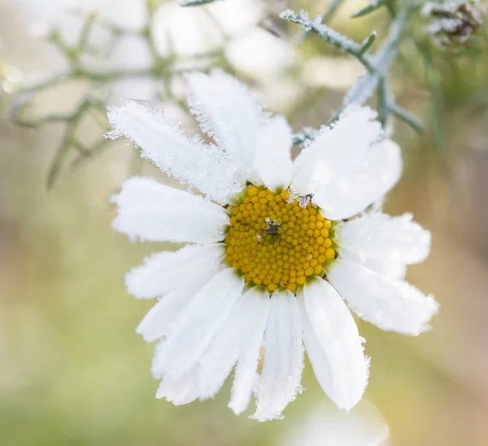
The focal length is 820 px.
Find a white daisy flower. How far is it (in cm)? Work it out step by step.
Position in the image: (267, 249)
Edge pixels: (189, 76), (342, 408)
Size in pixels = √((342 − 189)² + (408 − 76)²) = 366 px
Real size ≈ 3.4 cm
Depth = focal length × real size ÷ size in pixels = 820 × 3.4 ÷ 366 = 7.6 cm
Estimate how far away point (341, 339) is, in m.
0.075
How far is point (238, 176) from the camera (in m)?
0.078
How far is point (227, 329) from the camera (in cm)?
7.8
